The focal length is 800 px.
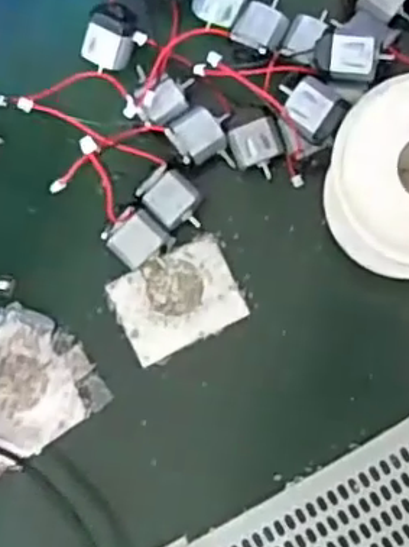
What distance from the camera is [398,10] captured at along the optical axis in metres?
0.30

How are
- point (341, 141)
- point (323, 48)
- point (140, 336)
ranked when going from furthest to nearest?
1. point (140, 336)
2. point (323, 48)
3. point (341, 141)

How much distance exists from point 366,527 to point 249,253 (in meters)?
0.11

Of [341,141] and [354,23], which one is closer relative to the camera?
[341,141]

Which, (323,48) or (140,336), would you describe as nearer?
(323,48)

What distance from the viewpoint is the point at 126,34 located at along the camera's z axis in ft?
1.01

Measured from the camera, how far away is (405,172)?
312 millimetres

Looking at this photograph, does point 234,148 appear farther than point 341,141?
Yes

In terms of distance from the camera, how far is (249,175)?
31.7 cm

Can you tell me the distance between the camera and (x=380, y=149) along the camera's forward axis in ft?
0.82

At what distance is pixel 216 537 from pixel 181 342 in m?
0.07

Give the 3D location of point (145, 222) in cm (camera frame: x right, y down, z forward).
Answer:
(-2.2, -2.0, 30.9)

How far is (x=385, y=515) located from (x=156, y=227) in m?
0.14

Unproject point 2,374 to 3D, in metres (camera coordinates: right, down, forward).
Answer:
(-0.076, 0.037, 0.323)

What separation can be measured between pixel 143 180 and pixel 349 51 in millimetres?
92

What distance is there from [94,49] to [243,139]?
70 millimetres

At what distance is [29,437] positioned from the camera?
32.2cm

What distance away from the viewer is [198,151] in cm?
30.8

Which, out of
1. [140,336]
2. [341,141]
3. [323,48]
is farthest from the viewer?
[140,336]

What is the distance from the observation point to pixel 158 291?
32.1cm

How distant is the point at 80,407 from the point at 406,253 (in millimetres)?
143

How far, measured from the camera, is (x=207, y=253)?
1.050 ft

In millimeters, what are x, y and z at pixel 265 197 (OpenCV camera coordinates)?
(24, -30, 318)
